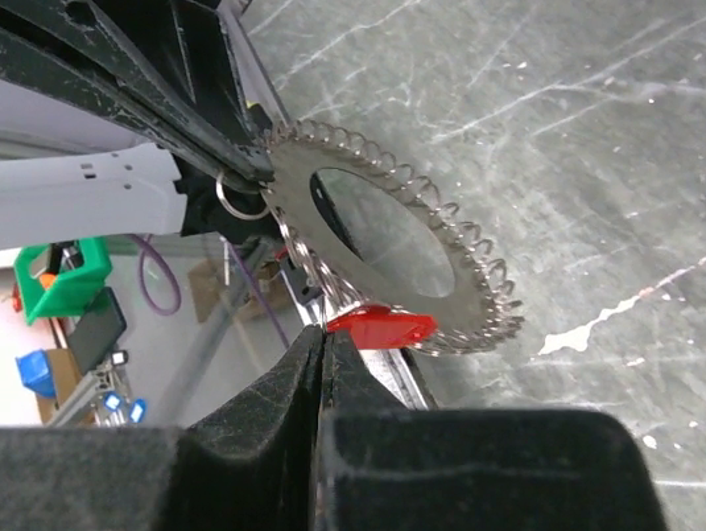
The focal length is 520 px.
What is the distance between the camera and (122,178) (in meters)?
0.39

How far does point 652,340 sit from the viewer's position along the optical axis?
34.4 cm

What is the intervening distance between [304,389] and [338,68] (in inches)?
18.76

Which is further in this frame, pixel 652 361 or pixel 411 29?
pixel 411 29

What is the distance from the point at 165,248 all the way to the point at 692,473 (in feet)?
2.05

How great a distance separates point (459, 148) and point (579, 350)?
0.614 feet

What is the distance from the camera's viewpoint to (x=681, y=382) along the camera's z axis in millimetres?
333

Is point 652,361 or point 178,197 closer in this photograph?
point 652,361

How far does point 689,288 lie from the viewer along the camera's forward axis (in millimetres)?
332

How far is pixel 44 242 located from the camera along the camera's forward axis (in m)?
0.38

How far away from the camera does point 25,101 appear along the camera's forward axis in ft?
2.09

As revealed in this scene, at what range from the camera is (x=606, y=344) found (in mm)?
362

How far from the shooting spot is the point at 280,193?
0.23m

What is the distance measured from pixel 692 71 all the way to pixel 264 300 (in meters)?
0.44

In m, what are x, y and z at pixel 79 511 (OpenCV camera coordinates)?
(-0.017, 0.016, 0.032)

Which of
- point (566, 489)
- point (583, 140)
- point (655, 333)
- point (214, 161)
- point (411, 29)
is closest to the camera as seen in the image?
point (566, 489)

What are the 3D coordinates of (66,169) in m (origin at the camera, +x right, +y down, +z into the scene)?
(-0.211, -0.071, 0.378)

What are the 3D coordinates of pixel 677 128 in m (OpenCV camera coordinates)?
(0.212, -0.089, 0.339)

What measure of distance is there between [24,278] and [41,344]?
6.749 ft

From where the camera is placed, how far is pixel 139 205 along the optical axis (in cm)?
40.5

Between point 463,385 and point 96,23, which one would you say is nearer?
point 96,23

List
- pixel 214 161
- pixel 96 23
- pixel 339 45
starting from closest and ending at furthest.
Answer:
pixel 96 23, pixel 214 161, pixel 339 45

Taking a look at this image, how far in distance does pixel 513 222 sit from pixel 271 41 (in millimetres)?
361
